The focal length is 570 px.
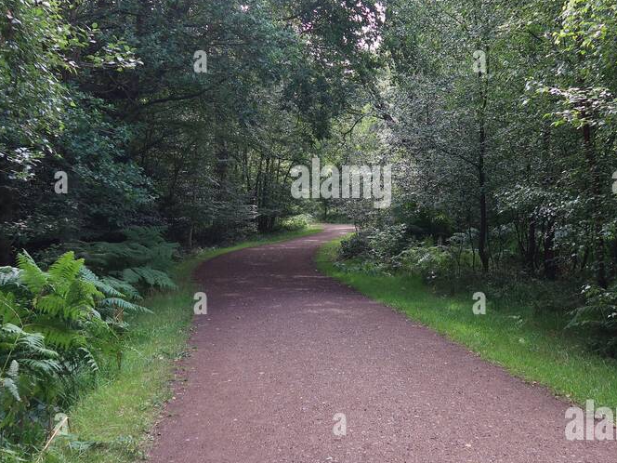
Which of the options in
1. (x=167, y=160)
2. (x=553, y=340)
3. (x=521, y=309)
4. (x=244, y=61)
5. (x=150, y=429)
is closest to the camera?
(x=150, y=429)

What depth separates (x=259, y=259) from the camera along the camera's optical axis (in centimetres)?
2360

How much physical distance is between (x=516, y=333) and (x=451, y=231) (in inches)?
322

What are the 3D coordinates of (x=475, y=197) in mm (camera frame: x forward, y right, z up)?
(13339, 3962, 803)

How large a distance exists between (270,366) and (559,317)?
5.72 metres

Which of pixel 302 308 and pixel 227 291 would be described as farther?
pixel 227 291

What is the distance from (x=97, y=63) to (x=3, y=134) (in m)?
2.01

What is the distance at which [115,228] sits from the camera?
16.5m

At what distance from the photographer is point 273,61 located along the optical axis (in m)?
14.1

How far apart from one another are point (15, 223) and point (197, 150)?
1083 centimetres

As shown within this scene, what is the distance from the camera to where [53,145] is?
11.4 m

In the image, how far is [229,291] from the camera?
49.7 feet

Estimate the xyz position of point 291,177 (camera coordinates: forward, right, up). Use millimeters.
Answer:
(40384, -1128, 3826)

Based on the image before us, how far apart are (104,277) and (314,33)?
10.6m

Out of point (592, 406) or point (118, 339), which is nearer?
point (592, 406)

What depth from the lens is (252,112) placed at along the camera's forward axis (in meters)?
15.7

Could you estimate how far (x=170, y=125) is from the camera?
62.9 ft

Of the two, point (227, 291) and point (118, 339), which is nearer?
point (118, 339)

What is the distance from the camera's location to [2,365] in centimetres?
511

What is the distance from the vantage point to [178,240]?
88.5 feet

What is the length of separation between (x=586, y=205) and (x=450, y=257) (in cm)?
627

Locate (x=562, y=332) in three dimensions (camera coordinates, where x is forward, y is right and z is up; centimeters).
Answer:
(945, 430, -170)

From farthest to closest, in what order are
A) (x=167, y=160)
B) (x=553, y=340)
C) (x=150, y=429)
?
(x=167, y=160) → (x=553, y=340) → (x=150, y=429)
